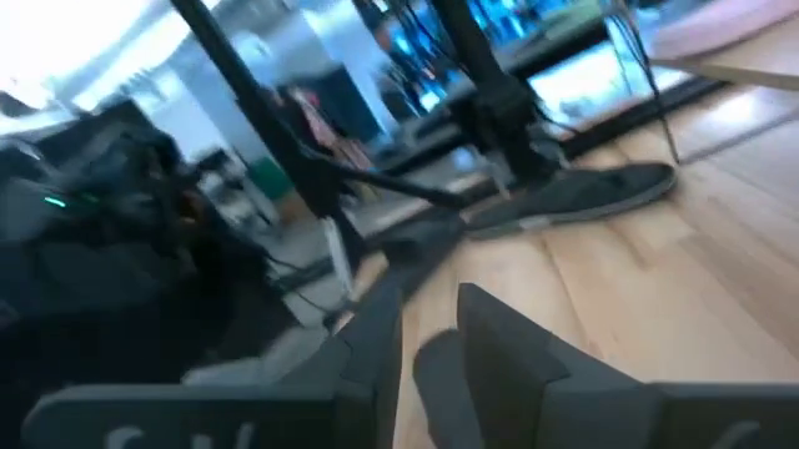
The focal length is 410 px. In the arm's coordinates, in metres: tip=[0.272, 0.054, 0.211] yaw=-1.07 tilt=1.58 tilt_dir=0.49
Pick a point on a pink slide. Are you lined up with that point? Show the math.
Pink slide: pixel (728, 20)
Where the gripper would land if lowered vertically: below the picture
Gap right in the picture ~ 0.284 m
Gap up in the picture ~ 0.280 m
Picture right, in the arm's axes = (cos(yaw), sin(yaw)) = (cos(-1.07), sin(-1.07)) = (0.480, -0.877)
Picture up, in the arm's axes = (-sin(yaw), cos(yaw)) = (0.877, 0.480)
Move = gap right * picture right + gap up * picture up = 0.284 * (0.480, -0.877) + 0.280 * (0.877, 0.480) = (0.382, -0.115) m
Goal = tip + move = (0.272, 0.054) + (0.382, -0.115) = (0.654, -0.061) m
Length of the move = sqrt(0.382**2 + (-0.115)**2) = 0.399 m
Lined up (within 0.02 m)? 0.399 >= 0.02, so no
